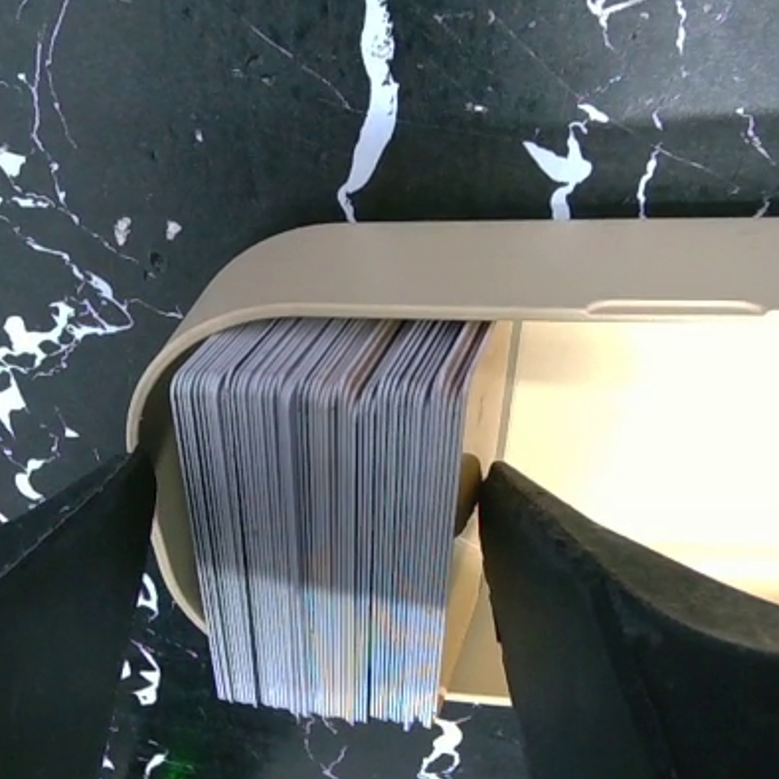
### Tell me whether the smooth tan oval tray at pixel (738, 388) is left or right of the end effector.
Right, no doubt.

